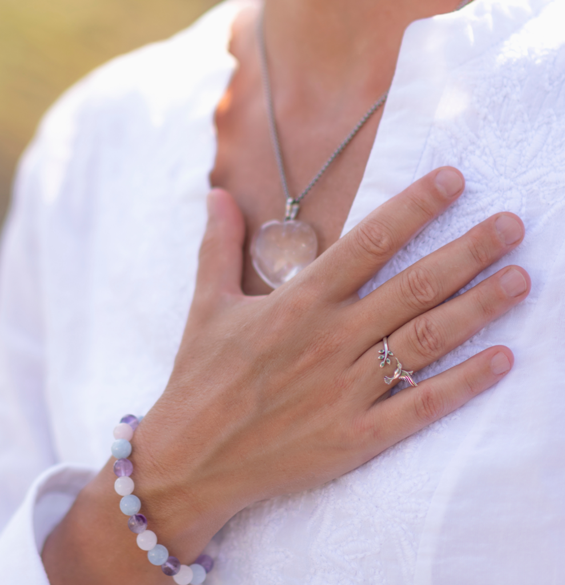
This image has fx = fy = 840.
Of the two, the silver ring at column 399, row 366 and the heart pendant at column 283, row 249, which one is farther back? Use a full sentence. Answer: From the camera's viewpoint, the farther of the silver ring at column 399, row 366 and the heart pendant at column 283, row 249 is the heart pendant.
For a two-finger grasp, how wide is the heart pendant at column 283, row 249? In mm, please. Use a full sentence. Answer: The heart pendant at column 283, row 249 has a width of 26 millimeters.
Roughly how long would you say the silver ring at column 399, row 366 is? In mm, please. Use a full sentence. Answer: The actual length of the silver ring at column 399, row 366 is close to 21 millimeters.
